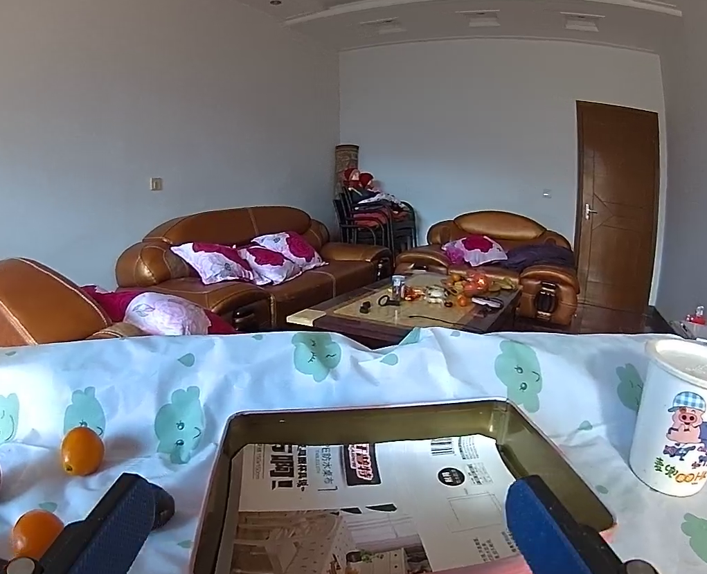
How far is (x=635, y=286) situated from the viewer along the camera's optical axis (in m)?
3.719

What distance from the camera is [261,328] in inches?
90.80

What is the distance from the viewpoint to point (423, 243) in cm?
449.3

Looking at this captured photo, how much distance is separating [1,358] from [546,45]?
4.885 meters

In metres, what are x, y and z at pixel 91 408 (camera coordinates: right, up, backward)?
(-0.221, -0.096, -0.299)

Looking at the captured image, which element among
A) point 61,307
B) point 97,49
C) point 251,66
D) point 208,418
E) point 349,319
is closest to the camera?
point 208,418

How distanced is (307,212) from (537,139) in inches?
97.75

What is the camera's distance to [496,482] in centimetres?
25.9

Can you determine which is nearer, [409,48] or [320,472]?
[320,472]

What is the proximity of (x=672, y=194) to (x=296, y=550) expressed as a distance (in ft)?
14.770

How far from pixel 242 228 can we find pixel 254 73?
5.033 feet

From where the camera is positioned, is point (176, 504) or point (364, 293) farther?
point (364, 293)

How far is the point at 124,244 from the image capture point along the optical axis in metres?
2.506

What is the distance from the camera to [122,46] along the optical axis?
2.244 meters

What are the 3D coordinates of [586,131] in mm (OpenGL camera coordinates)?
(2355, 1665, -3686)

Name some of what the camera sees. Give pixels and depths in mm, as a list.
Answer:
- white cartoon mug [685,415]: 214 mm

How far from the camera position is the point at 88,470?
0.804ft

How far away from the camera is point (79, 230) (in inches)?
86.20
